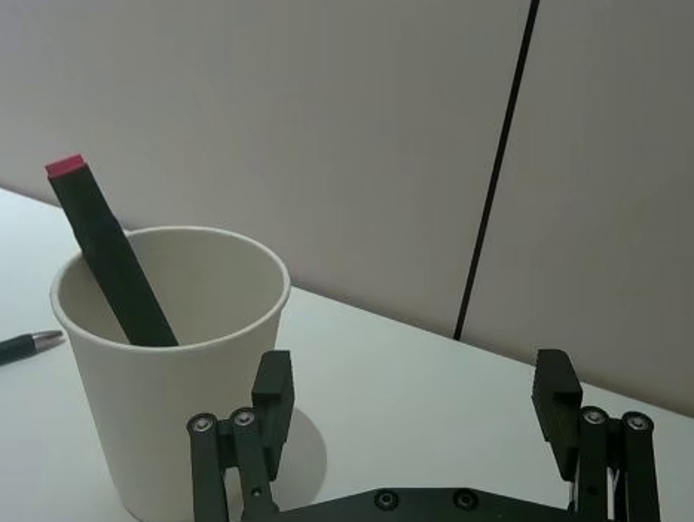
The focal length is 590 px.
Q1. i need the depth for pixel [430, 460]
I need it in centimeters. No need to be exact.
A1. About 31cm

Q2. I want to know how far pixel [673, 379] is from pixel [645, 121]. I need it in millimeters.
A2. About 166mm

